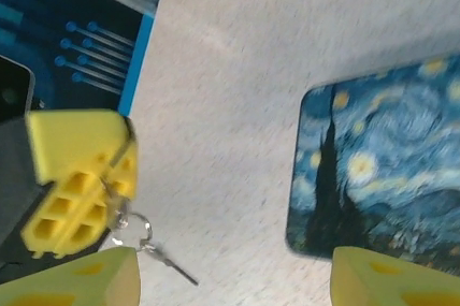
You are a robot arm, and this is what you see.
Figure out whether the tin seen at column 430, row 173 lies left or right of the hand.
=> right
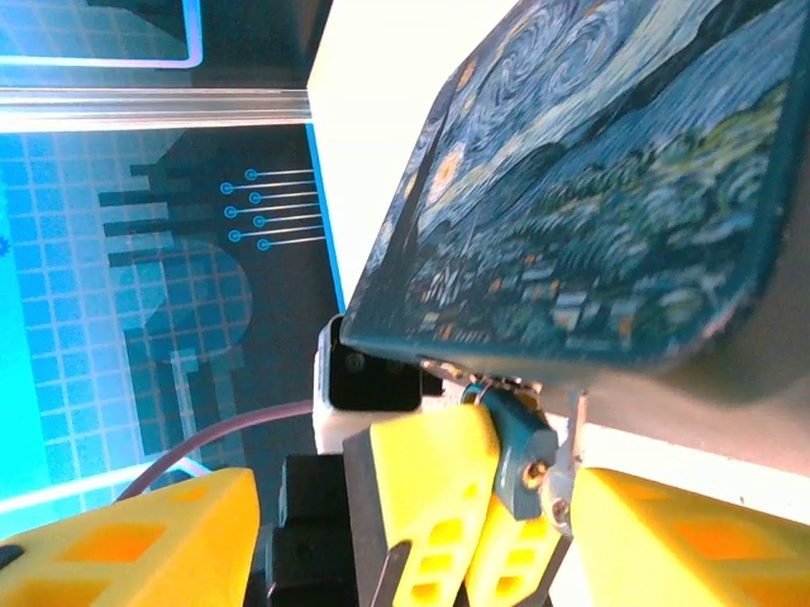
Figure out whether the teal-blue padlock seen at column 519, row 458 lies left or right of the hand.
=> right
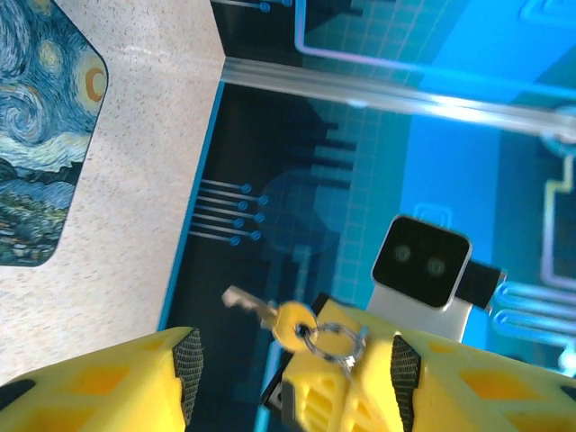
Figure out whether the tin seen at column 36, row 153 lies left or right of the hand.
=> left
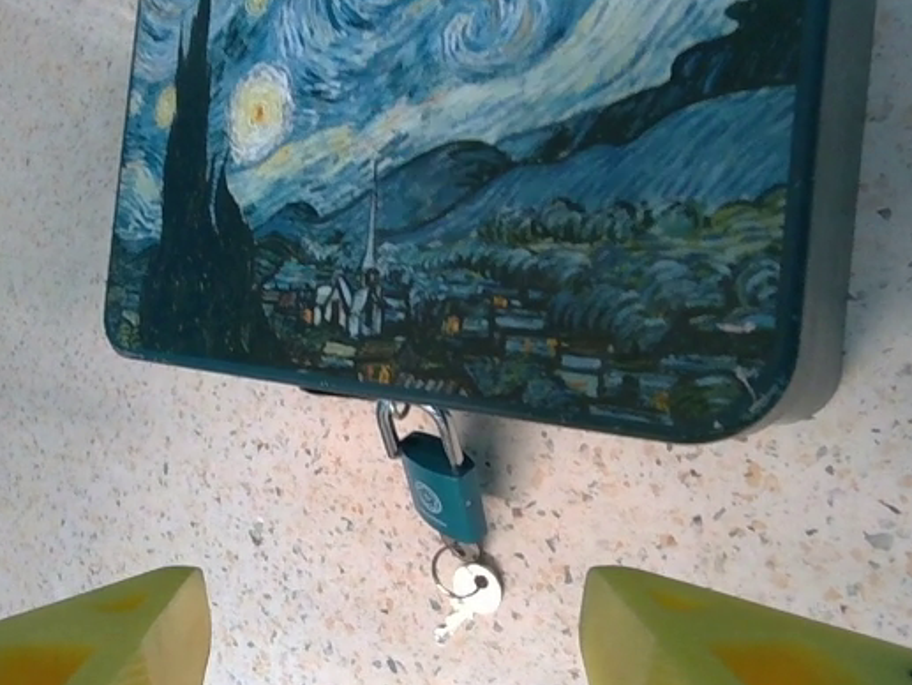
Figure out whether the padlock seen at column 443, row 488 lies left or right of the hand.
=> right
